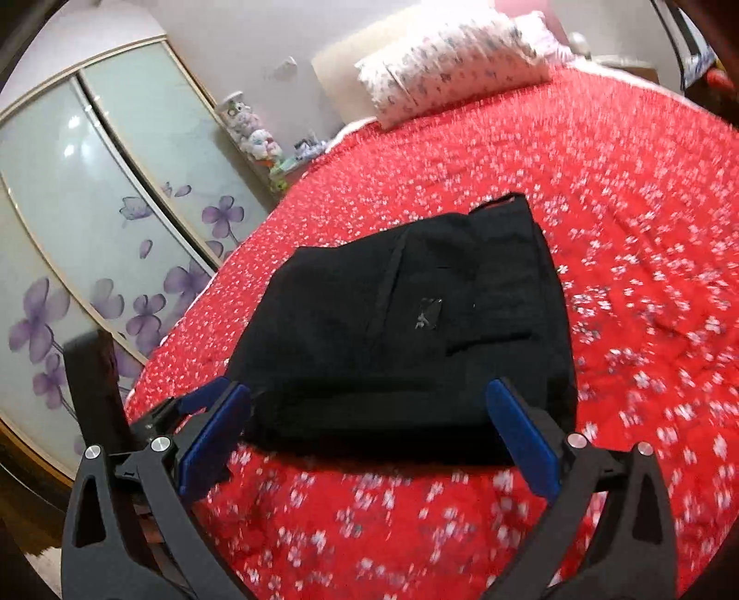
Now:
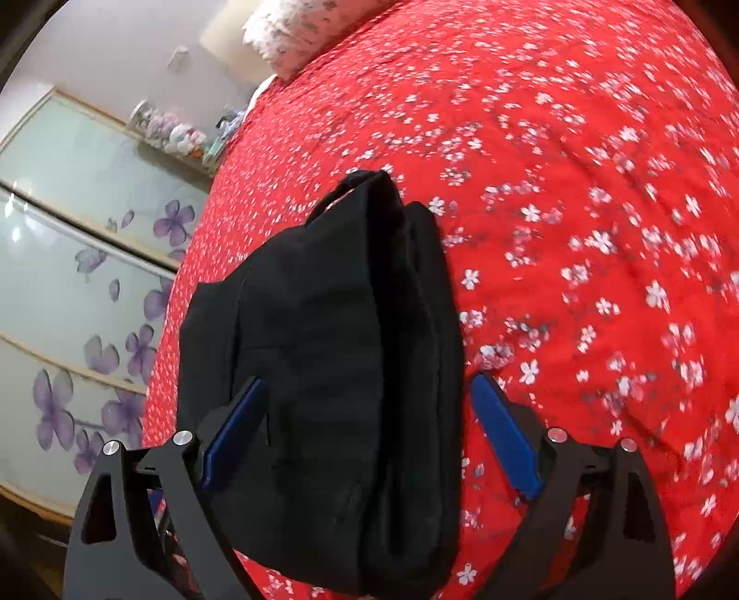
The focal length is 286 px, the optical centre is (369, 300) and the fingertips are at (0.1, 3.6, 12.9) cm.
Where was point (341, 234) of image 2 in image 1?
[516, 213]
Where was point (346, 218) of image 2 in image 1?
[518, 208]
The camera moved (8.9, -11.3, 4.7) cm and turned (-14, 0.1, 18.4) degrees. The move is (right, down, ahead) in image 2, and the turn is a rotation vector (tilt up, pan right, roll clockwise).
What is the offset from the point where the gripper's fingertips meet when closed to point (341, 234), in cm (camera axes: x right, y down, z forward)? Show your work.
In image 1: (516, 213)
Lens distortion: too large to triangulate
Depth by eye ≈ 12.7 cm
Right of the camera = (x − centre x) × depth ÷ focal length = (341 − 369) × 12.7 ÷ 286 = -1.2 cm
Down from the camera = (y − centre y) × depth ÷ focal length = (234 − 300) × 12.7 ÷ 286 = -2.9 cm
Offset = (right, down, depth) − fingertips = (-1.2, -2.9, 12.7) − (0.1, 3.6, 12.9) = (-1.3, -6.5, -0.2) cm
Between the fingers? no
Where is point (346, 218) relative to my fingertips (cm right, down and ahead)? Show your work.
In image 1: (518, 208)
Lens distortion: too large to triangulate
Depth by eye ≈ 12.7 cm
Right of the camera ≈ -1.0 cm
Down from the camera ≈ -3.8 cm
Offset = (right, down, depth) − fingertips = (-1.0, -3.8, 12.7) − (0.1, 3.6, 12.9) = (-1.1, -7.4, -0.2) cm
Between the fingers? no
